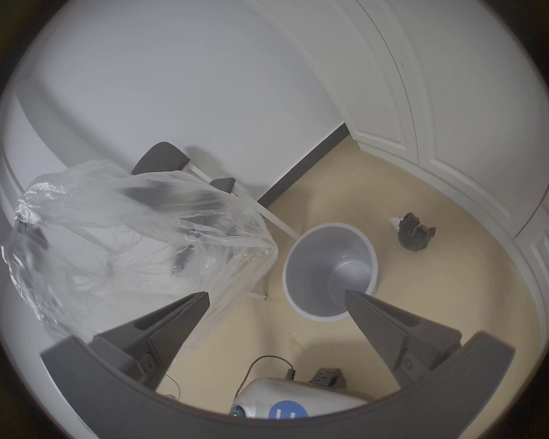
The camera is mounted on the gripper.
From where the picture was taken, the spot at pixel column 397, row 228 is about 39.1 centimeters away.
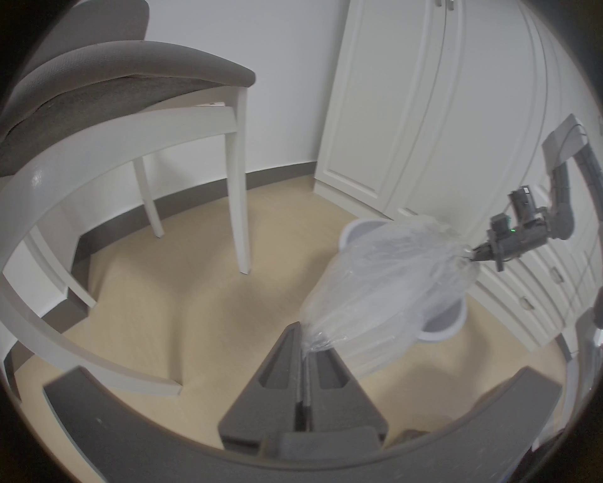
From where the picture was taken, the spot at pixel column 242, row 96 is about 17.5 centimeters away.
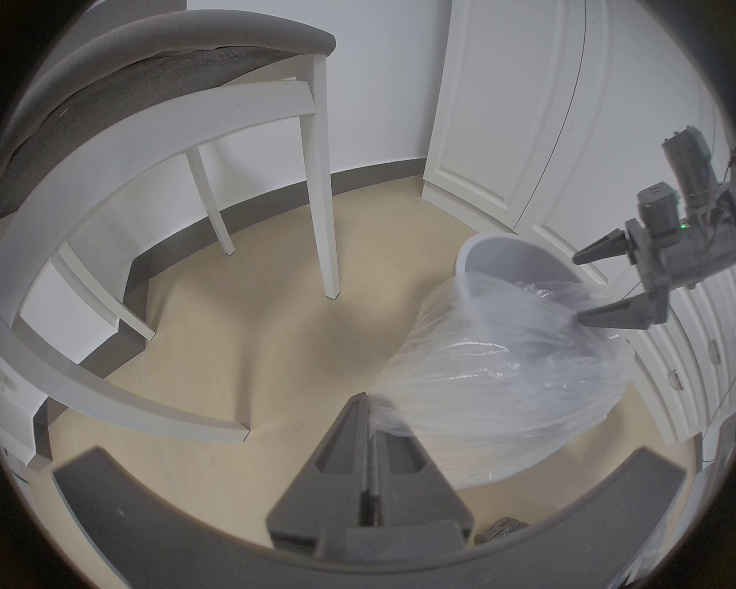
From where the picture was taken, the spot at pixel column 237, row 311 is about 41.1 centimeters away.
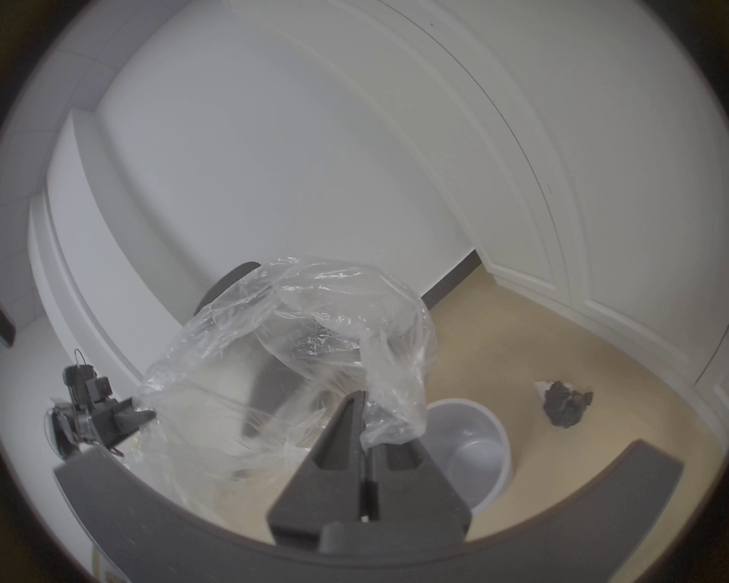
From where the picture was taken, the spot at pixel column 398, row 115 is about 44.0 centimeters away.
